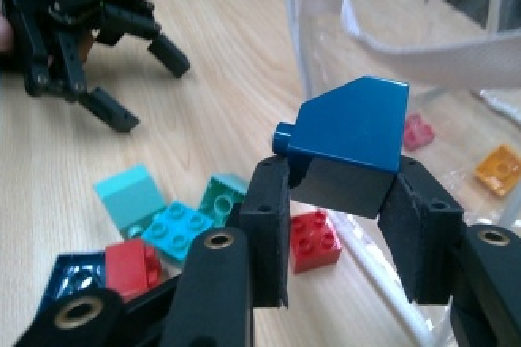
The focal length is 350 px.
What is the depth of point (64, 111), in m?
0.30
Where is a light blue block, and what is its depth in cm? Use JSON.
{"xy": [127, 192], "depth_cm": 21.5}
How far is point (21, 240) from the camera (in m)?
0.22
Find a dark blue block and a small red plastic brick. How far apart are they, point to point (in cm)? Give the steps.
Dark blue block: at (339, 144), depth ≈ 10.0 cm
Small red plastic brick: at (314, 240), depth ≈ 22.0 cm
Difference in the image plane ≈ 5.7 cm
Depth difference = 22.0 - 10.0 = 12.0 cm
Straight-line distance = √(difference in the image plane² + depth difference²) = √(5.7² + 12.0²) = 13.3 cm
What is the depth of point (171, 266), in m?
0.21
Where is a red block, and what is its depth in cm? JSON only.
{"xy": [132, 262], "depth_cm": 18.3}
